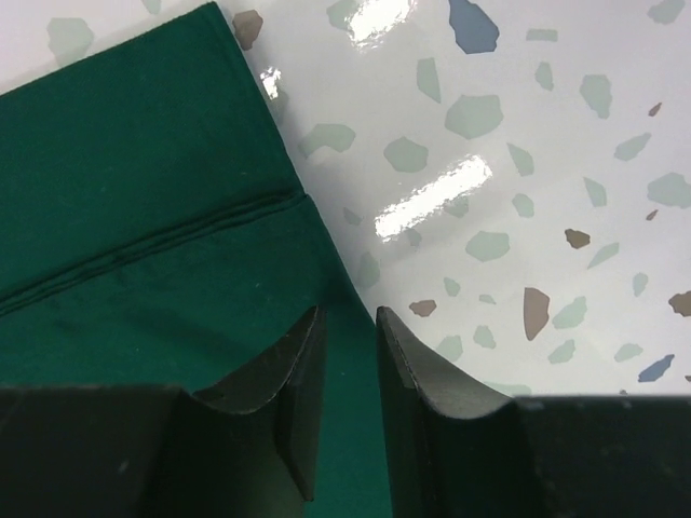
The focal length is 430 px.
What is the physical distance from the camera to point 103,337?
164 mm

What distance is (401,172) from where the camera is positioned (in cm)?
15.1

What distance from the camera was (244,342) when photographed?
0.171 meters

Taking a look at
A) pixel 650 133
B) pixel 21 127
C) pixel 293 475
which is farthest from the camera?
pixel 650 133

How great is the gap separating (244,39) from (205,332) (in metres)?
0.106

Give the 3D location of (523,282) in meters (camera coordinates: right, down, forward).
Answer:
(0.070, 0.007, 0.177)

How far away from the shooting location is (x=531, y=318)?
0.185 metres

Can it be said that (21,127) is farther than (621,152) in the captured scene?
No

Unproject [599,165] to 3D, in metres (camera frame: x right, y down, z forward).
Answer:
(0.092, -0.038, 0.158)

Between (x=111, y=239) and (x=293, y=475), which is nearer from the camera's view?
(x=293, y=475)

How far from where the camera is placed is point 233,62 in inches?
5.10

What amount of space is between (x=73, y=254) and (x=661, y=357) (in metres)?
0.260

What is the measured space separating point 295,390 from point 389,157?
95mm

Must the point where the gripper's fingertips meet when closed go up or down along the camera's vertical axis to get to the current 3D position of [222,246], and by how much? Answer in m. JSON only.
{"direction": "up", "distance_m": 0.025}

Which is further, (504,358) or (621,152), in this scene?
(504,358)

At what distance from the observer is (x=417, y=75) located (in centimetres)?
13.8

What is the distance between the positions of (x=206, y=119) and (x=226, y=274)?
0.182 ft

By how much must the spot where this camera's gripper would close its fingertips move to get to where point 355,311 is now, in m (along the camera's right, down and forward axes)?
(0.002, 0.000, 0.021)

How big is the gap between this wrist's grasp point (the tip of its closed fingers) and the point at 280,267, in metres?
0.033

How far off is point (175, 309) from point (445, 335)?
11.1 cm

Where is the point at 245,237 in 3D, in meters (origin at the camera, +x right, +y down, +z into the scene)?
(-0.039, -0.010, 0.153)

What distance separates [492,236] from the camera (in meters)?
0.166

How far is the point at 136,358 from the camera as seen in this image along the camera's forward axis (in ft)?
0.555

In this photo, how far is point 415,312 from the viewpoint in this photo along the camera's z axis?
0.582ft

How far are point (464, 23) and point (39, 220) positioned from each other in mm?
156

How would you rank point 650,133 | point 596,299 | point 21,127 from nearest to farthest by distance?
point 21,127, point 650,133, point 596,299

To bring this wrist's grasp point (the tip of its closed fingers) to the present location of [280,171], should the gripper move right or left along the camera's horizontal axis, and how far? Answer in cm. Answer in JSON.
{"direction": "left", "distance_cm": 2.4}
